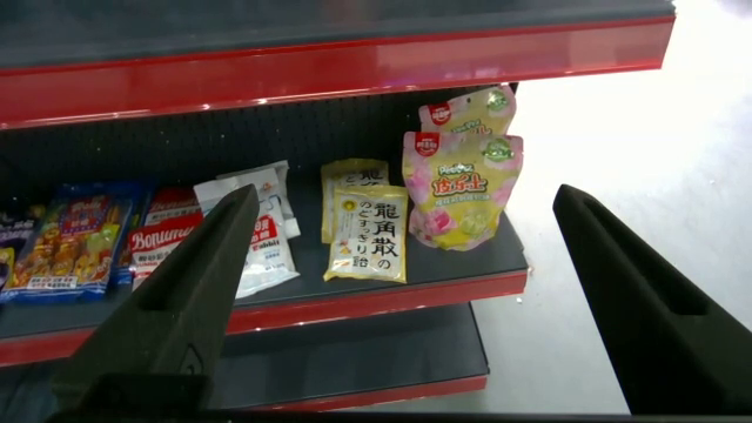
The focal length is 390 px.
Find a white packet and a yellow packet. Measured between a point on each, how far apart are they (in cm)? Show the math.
White packet: pixel (270, 266), depth: about 62.2 cm
Yellow packet: pixel (367, 250), depth: about 63.5 cm
Offset across the image: about 15.7 cm
Depth offset = 63.5 - 62.2 = 1.3 cm
Distance = sqrt(offset across the image^2 + depth offset^2) = sqrt(15.7^2 + 1.3^2) = 15.8 cm
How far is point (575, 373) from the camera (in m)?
1.033
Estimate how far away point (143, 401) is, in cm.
6.0
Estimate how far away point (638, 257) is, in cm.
9.6
